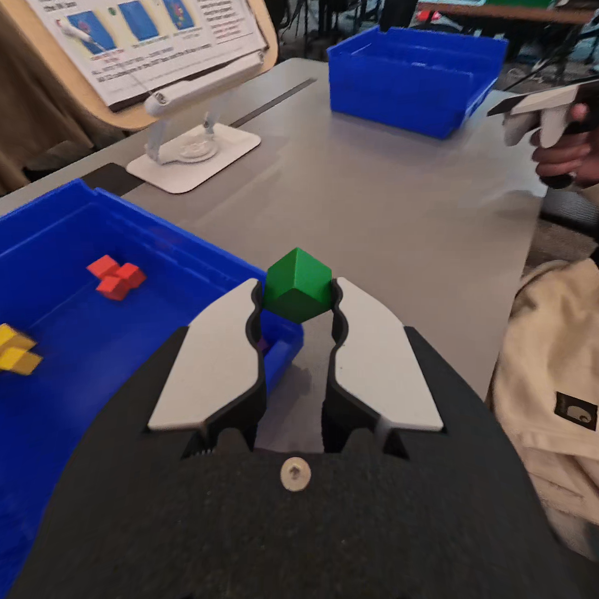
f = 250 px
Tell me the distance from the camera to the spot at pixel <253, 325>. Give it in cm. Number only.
9.8
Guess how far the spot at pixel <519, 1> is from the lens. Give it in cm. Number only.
114.2
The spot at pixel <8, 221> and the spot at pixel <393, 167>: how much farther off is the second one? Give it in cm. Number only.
20.1
